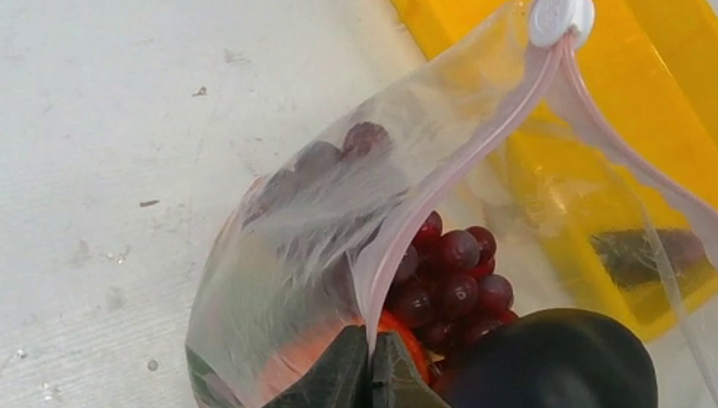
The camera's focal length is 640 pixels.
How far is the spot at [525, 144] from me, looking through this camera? 497 mm
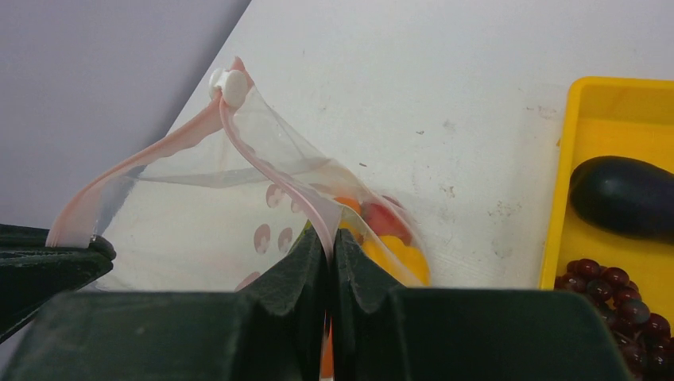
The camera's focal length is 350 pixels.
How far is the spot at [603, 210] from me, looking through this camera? 330 mm
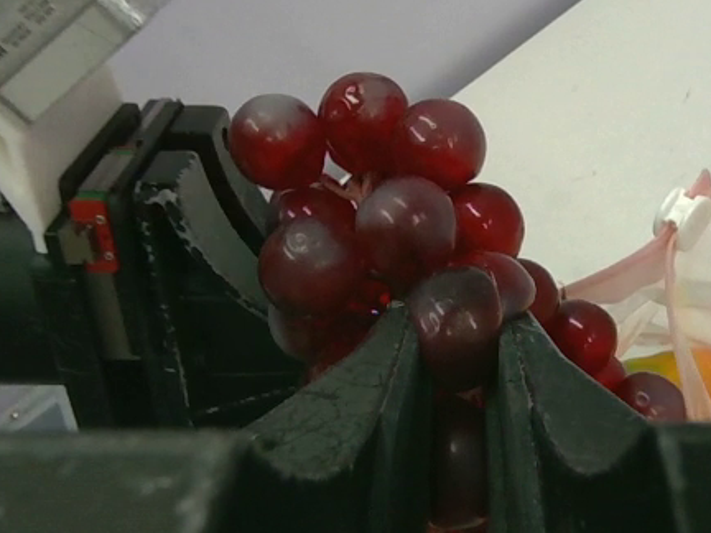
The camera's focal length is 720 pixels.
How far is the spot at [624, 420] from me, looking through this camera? 81 mm
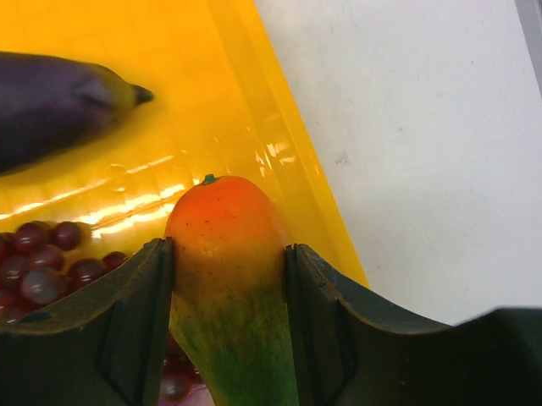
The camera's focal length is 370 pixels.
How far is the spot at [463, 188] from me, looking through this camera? 307 mm
